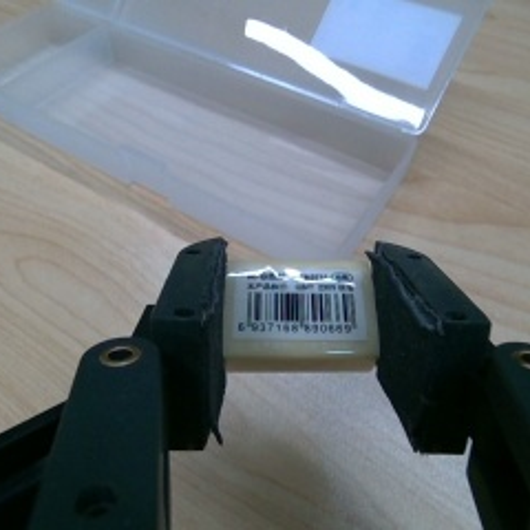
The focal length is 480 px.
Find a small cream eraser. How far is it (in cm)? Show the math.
Position in the image: (301, 321)
Endpoints: (300, 263), (300, 369)
Size in pixels = 369 - 263 = 106 px
True size ~ 2.2 cm
Distance from the camera = focal length * true size / size in pixels = 480 * 2.2 / 106 = 10.0 cm
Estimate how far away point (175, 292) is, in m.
0.081
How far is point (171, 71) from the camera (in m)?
0.242
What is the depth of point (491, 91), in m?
0.245
